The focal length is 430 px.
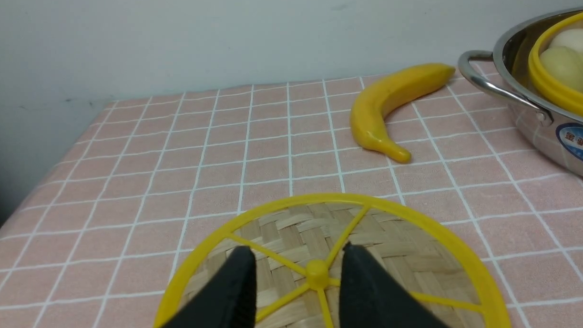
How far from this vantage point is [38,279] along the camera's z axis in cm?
32.8

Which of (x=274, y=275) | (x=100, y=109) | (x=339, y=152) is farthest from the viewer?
(x=100, y=109)

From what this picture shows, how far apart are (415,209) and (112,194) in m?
0.274

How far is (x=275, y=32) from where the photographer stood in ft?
1.685

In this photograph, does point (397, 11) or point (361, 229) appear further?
point (397, 11)

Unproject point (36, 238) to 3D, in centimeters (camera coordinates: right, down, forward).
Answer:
(-21.6, 6.3, 36.5)

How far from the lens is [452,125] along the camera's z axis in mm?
436

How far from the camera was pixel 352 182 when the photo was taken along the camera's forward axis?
38.1 cm

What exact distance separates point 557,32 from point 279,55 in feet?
0.955

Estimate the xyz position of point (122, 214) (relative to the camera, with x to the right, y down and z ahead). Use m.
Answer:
(-0.149, 0.045, 0.379)

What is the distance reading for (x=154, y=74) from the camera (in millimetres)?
544

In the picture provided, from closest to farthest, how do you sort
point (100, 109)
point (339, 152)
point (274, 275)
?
point (274, 275) → point (339, 152) → point (100, 109)

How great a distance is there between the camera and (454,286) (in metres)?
0.268

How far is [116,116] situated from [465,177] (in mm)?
404

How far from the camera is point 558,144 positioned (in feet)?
1.104

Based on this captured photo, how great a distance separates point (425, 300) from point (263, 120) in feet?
0.925

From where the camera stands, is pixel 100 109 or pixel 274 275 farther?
pixel 100 109

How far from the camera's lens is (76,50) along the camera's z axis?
521 millimetres

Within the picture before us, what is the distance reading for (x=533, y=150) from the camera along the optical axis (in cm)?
38.8

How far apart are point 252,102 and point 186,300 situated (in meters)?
0.285

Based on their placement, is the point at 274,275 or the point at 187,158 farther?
the point at 187,158

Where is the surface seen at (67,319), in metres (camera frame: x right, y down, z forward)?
(-0.154, 0.107, 0.295)

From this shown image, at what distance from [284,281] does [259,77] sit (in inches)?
12.84
